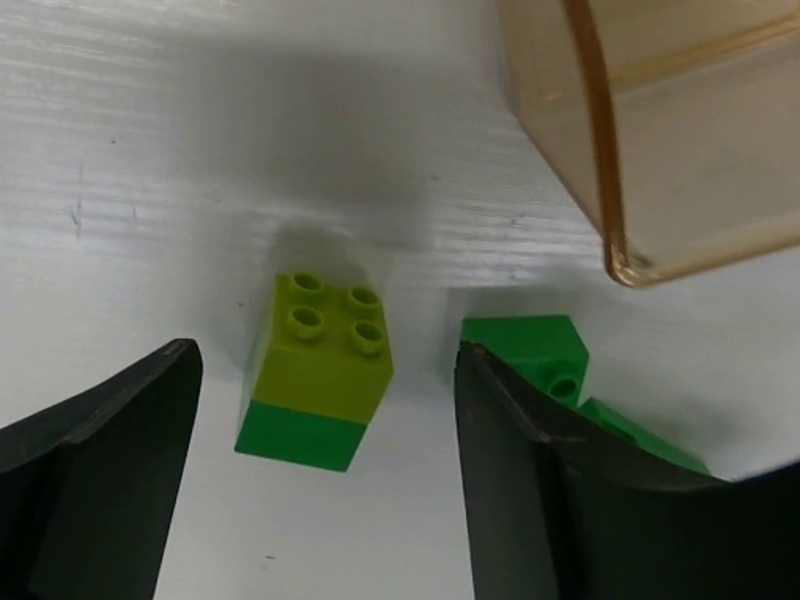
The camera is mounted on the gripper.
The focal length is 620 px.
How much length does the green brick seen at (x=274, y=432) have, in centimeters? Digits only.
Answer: 3
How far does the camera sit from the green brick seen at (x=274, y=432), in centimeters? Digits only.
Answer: 16
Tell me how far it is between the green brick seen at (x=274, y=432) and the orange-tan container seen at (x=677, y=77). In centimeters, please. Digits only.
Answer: 13
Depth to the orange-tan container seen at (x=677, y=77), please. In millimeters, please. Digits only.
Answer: 145
